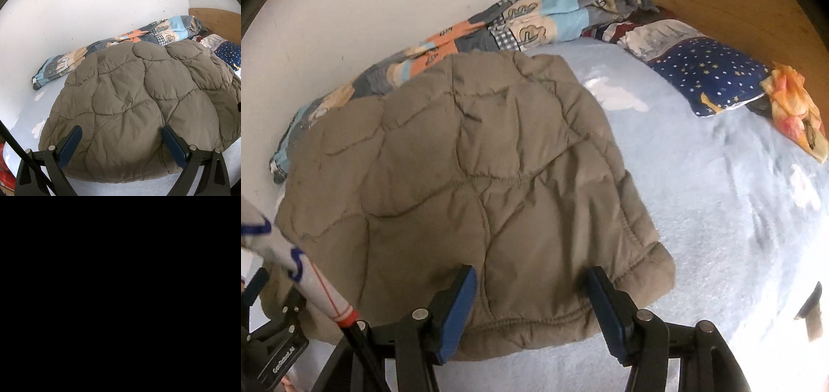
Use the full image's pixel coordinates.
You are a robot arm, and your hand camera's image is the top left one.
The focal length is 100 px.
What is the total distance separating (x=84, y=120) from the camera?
0.516 feet

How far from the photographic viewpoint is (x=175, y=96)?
4.82 inches

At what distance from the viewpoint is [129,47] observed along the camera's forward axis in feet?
0.696

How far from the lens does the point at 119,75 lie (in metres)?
0.175

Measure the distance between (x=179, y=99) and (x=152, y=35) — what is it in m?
0.690

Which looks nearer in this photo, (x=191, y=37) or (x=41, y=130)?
(x=41, y=130)

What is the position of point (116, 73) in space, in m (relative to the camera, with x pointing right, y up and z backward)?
(-0.009, 0.045, -0.182)

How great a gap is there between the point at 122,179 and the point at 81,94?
0.564ft

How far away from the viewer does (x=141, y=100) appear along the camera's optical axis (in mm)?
135

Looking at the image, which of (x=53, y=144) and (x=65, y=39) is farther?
(x=65, y=39)

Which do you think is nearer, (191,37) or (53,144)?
(53,144)

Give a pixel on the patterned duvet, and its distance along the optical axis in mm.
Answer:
(106, 44), 645 mm

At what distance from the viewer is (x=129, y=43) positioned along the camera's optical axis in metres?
0.223

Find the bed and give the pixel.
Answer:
(25, 106)

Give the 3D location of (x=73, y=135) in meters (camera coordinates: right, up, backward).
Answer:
(-0.048, -0.039, -0.090)

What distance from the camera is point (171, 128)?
10.2 centimetres

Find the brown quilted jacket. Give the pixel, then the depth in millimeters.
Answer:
[139, 95], 142 millimeters

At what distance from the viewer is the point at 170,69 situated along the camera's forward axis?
0.154 m

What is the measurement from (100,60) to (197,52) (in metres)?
0.243

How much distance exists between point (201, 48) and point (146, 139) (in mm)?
287
